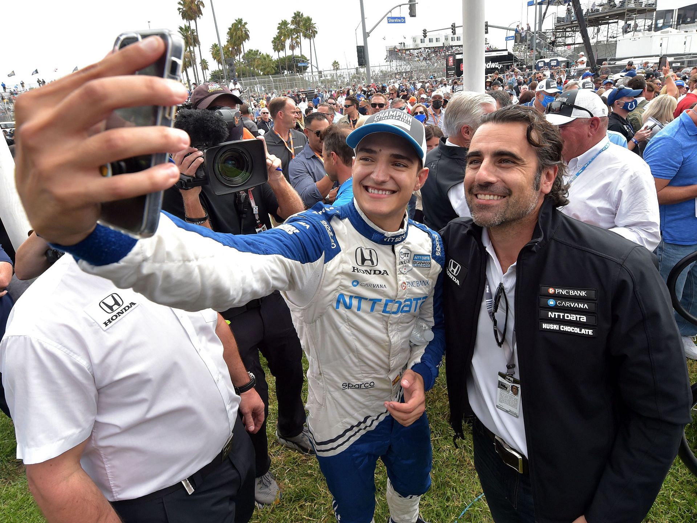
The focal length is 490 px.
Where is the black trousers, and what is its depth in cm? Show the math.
Position in the image: (281, 366)
Endpoints: (266, 296), (268, 470)
Span in pixels = √((268 − 266)² + (470 − 296)²) = 174 px
True span ≈ 71.5 cm
Distance = focal length × true span / span in pixels = 490 × 71.5 / 174 = 201.4 cm
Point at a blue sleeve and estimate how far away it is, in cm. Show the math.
Position in the image: (437, 326)
Endpoints: (429, 389), (439, 235)
Span in pixels = √((439 − 429)² + (389 − 235)²) = 154 px
True span ≈ 44.0 cm
Distance = focal length × true span / span in pixels = 490 × 44.0 / 154 = 140.0 cm
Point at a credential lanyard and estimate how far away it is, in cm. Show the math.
Position in the image: (490, 316)
Endpoints: (484, 276), (515, 372)
Span in pixels = √((515 − 484)² + (372 − 276)²) = 101 px
True span ≈ 26.0 cm
Distance = focal length × true span / span in pixels = 490 × 26.0 / 101 = 126.1 cm
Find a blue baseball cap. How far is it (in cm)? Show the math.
Position in the image: (392, 127)
Endpoints: (352, 131), (425, 132)
Span in pixels = √((425 − 352)² + (132 − 131)²) = 73 px
True span ≈ 19.7 cm
Distance = focal length × true span / span in pixels = 490 × 19.7 / 73 = 132.2 cm
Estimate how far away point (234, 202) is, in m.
1.961
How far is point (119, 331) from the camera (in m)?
1.059
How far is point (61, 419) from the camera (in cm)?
99.9
